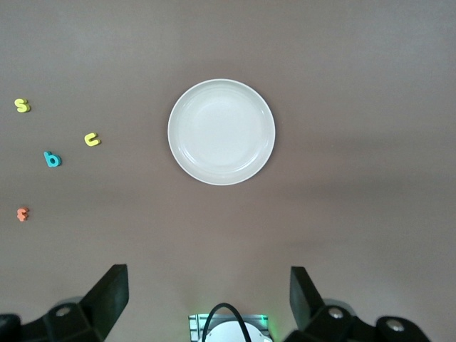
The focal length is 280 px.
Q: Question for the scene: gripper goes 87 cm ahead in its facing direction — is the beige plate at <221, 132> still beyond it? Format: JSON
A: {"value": false}
